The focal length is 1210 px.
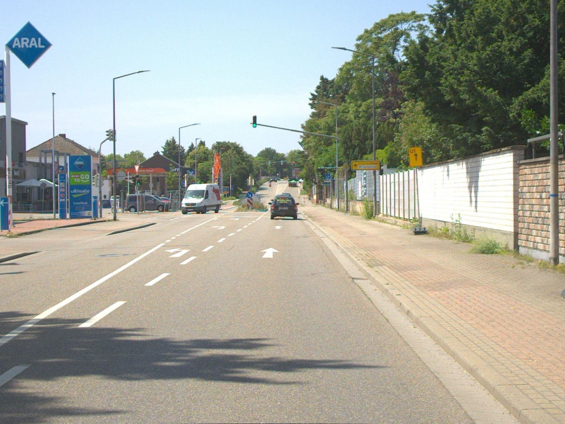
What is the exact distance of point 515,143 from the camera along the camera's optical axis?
29101mm

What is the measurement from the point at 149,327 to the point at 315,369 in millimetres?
3562

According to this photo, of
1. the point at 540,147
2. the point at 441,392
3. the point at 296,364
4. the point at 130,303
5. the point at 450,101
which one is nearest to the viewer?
the point at 441,392

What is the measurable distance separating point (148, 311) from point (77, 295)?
10.2 ft

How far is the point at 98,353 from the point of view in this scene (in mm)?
11342

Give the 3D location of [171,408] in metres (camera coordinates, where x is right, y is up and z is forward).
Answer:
(-0.77, -1.36, 8.42)

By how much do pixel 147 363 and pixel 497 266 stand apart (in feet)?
43.4

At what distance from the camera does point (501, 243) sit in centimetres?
2639

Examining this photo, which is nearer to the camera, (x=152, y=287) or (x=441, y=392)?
(x=441, y=392)

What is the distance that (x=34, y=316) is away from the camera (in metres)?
15.1

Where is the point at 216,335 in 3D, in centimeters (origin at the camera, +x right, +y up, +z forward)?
(-70, -130, 1285)

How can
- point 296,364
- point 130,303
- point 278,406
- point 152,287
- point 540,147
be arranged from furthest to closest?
point 540,147 → point 152,287 → point 130,303 → point 296,364 → point 278,406

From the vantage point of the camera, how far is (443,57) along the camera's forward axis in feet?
101

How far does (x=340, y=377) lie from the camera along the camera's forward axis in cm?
998

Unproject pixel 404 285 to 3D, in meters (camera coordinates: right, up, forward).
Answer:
(1.94, -1.15, 19.24)

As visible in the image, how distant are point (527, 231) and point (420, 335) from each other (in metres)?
13.0

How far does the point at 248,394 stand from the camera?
9.07 metres

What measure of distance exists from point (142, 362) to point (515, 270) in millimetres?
12277

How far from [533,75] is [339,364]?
19.4m

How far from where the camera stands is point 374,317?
1512 cm

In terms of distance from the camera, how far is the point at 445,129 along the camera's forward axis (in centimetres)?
3415

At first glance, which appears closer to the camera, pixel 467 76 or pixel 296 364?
pixel 296 364
